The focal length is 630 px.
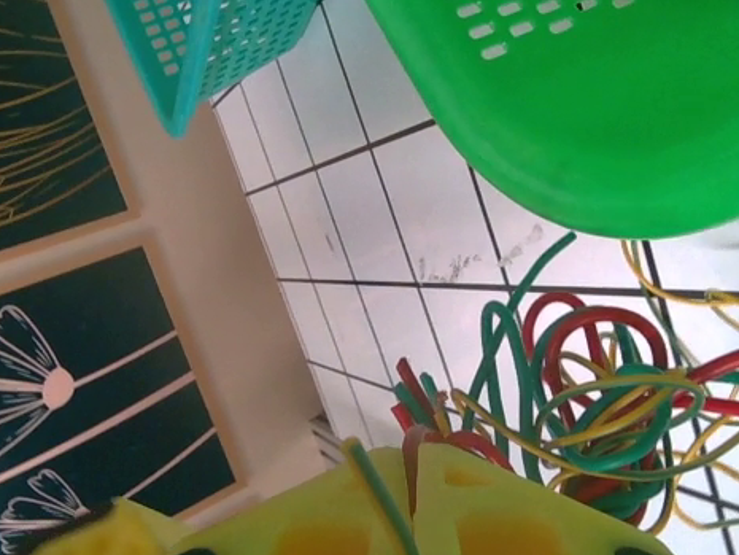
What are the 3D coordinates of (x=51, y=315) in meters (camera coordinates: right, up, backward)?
(-0.342, -0.040, -0.691)

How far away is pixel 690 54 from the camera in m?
0.167

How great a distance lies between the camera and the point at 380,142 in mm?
405

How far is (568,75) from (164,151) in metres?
0.646

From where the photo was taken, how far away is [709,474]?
273 mm

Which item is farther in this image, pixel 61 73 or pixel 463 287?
pixel 61 73

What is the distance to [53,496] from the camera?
69.7 cm

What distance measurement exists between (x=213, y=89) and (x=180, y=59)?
5.0 centimetres

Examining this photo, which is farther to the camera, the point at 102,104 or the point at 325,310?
the point at 102,104

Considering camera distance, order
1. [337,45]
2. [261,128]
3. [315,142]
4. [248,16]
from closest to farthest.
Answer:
[248,16] < [337,45] < [315,142] < [261,128]

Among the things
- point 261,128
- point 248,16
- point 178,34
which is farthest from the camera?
point 261,128

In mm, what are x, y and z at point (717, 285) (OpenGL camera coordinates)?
(133, -3, -233)

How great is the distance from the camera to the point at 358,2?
36.4 cm

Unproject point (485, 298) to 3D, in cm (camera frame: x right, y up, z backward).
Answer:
(6.9, -1.2, -37.1)

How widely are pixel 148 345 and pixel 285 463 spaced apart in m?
0.228

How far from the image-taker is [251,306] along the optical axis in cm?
78.5

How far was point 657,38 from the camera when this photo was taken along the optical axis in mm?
175

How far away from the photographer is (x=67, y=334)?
69.9 cm

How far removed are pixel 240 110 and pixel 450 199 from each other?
0.322m

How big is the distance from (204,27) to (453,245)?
7.19 inches

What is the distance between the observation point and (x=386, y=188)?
0.422 meters

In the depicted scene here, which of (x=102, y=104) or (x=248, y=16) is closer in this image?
(x=248, y=16)

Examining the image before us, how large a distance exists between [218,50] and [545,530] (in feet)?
1.087
